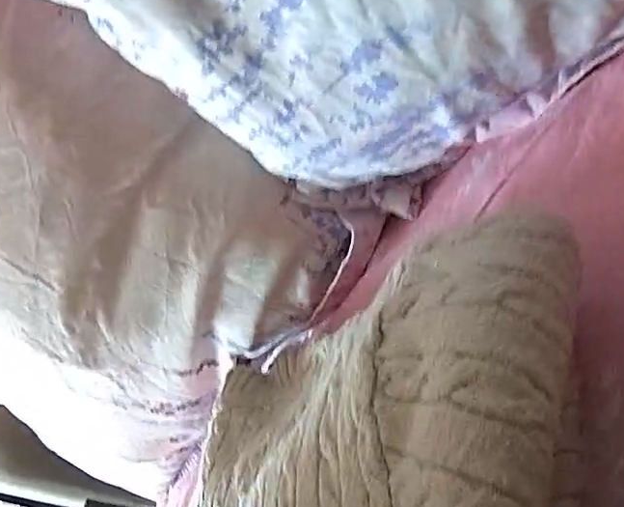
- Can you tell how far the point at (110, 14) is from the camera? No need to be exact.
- Somewhere near 20 centimetres.
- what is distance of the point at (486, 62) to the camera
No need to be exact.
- That's 17 centimetres.
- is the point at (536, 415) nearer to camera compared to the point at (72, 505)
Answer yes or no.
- Yes.
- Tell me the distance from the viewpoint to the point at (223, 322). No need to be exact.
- About 33 centimetres.
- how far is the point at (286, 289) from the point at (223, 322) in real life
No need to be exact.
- I get 5 centimetres.
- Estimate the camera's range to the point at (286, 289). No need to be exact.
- I'd estimate 31 centimetres.
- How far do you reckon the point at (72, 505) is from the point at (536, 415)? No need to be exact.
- ~113 centimetres
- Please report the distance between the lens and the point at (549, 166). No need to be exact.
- About 20 centimetres.
